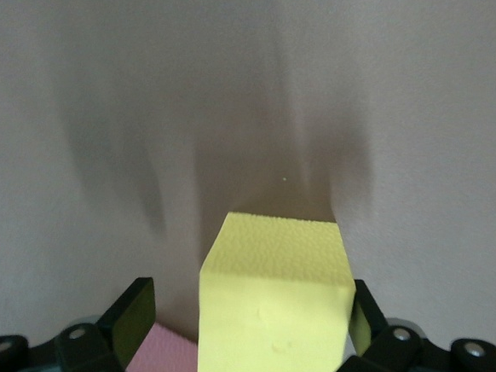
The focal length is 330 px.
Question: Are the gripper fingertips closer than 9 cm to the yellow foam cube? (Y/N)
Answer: Y

